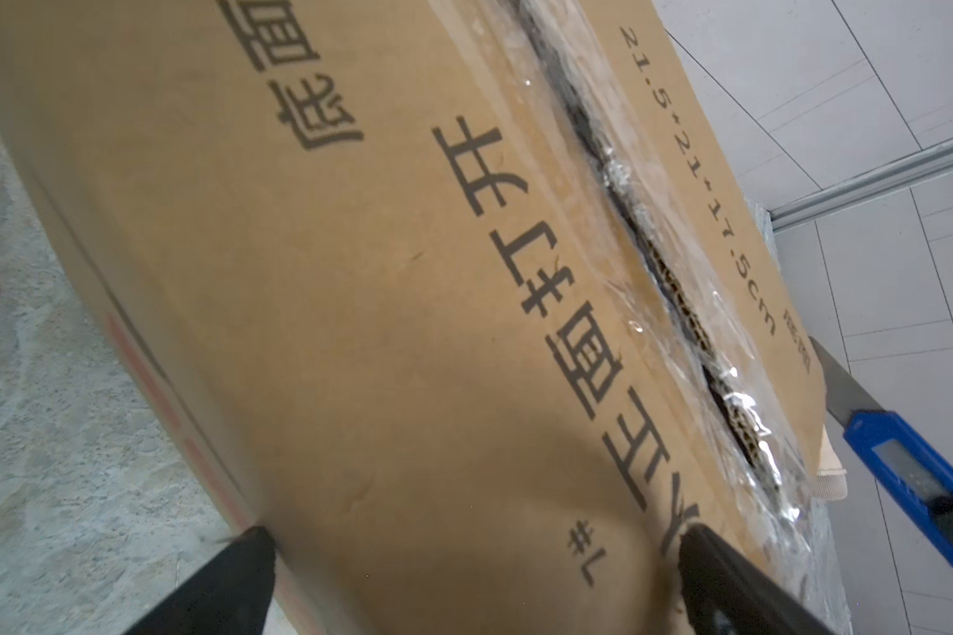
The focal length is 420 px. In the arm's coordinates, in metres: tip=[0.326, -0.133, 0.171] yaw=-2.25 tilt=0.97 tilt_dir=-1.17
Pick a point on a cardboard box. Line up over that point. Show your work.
Cardboard box: pixel (351, 259)
Going straight down, the gripper lands at: (473, 548)
Error right in the picture ≈ -0.040 m
Error up in the picture ≈ 0.048 m
Picture right, in the arm's axes = (cos(yaw), sin(yaw)) = (cos(-2.25), sin(-2.25)) = (-0.628, -0.778)
Picture up, in the arm's axes = (-sin(yaw), cos(yaw)) = (0.778, -0.628)
Move = error right · picture right + error up · picture up = -0.040 · (-0.628, -0.778) + 0.048 · (0.778, -0.628) = (0.062, 0.001) m
New position = tip + move = (0.326, -0.133) + (0.062, 0.001) = (0.388, -0.132) m
Length of the move = √(0.062² + 0.001²) = 0.062 m
Lined up already (within 0.02 m)? 0.062 ≥ 0.02, so no
